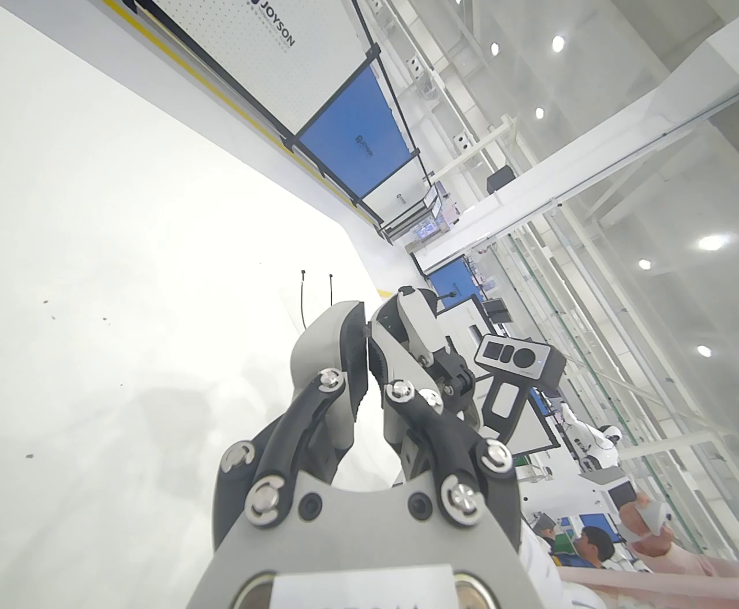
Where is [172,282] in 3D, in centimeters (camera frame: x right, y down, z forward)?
(-17.2, -2.5, 23.4)

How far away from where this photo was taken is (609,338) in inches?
147.22

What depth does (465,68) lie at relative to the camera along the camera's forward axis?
3.742 meters

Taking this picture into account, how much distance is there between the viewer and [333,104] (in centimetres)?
163.0

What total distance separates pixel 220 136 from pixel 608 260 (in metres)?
4.579

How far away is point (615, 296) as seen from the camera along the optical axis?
3483mm

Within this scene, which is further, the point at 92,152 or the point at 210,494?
the point at 92,152

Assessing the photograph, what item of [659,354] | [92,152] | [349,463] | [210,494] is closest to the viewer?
[210,494]

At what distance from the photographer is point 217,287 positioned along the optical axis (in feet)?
0.896

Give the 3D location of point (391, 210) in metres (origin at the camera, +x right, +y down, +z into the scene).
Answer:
(0.303, -1.015, 2.627)

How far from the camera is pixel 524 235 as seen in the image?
13.048ft

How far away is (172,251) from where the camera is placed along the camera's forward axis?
248mm

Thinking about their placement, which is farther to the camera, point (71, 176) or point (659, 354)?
point (659, 354)

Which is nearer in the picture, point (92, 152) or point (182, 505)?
point (182, 505)

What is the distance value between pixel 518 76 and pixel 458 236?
7.400ft

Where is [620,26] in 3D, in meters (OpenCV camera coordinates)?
(2.283, -2.513, 2.282)

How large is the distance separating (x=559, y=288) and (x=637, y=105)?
2.319 metres

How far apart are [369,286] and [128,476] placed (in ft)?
1.684

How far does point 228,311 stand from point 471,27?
5.309 m

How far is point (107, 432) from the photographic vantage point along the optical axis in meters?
0.157

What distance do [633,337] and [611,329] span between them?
260mm

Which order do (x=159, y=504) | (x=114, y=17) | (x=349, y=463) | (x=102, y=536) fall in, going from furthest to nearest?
1. (x=114, y=17)
2. (x=349, y=463)
3. (x=159, y=504)
4. (x=102, y=536)

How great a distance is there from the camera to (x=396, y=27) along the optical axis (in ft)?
11.859
